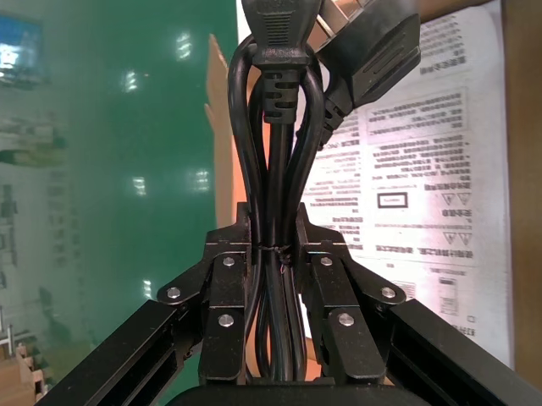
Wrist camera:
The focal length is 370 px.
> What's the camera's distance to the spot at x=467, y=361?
about 82mm
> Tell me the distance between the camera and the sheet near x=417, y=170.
about 222mm
